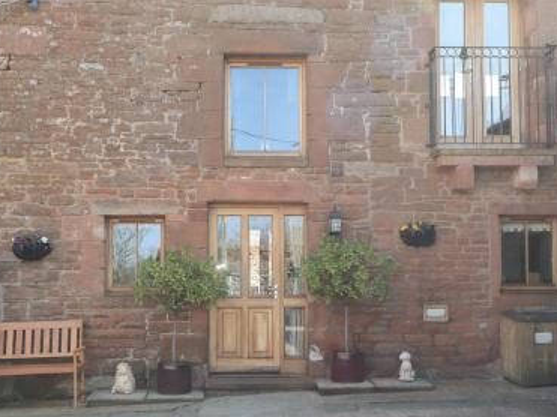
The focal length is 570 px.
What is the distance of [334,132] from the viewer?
752cm

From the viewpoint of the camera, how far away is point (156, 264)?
661cm

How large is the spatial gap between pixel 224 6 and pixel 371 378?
202 inches

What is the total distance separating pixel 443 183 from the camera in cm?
759

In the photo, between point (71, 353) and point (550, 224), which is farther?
point (550, 224)

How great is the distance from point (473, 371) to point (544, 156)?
2877 mm

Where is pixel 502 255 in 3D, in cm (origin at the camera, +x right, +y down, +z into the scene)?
(292, 64, 766)

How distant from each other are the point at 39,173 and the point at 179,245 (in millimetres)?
1991

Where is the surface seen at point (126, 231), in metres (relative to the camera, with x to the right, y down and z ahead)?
(-1.98, 0.31, 7.35)

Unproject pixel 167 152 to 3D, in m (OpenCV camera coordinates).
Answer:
(-1.43, -0.71, 7.33)

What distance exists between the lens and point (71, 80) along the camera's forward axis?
7335 mm

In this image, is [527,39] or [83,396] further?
[527,39]

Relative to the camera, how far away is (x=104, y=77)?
7.37 meters

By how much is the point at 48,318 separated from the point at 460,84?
615cm

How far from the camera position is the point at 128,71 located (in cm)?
741

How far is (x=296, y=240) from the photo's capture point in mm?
7536

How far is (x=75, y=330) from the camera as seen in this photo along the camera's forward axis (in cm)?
680

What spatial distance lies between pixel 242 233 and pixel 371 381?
2.47 m

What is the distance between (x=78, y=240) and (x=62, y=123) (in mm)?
1513

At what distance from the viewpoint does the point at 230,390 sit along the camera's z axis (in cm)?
692

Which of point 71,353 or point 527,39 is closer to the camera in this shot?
point 71,353
